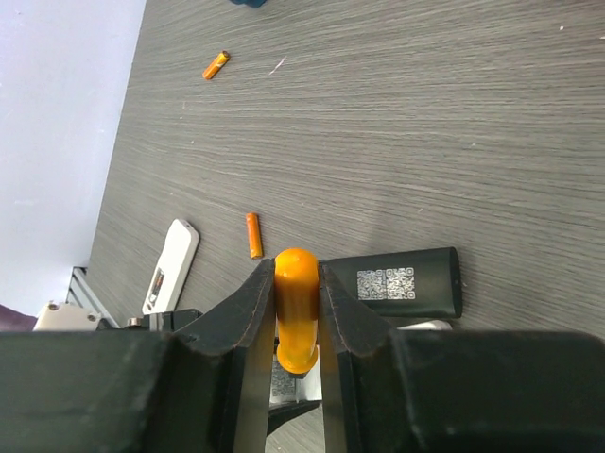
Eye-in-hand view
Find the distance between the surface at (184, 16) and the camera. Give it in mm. 520
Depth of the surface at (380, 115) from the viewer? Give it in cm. 26.5
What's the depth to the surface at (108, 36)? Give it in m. 0.664
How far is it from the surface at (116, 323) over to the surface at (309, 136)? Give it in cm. 43.5
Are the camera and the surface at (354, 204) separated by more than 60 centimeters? no
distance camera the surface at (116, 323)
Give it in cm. 55.3
